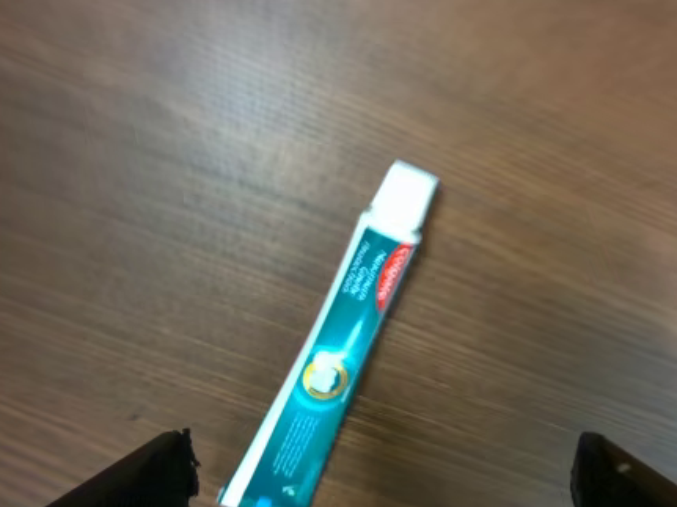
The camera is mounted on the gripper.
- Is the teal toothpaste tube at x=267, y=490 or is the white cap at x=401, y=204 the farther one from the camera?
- The teal toothpaste tube.
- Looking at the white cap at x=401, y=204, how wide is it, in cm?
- 1.7 cm.
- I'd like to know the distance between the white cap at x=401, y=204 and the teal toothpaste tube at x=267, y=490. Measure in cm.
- 11.9 cm.
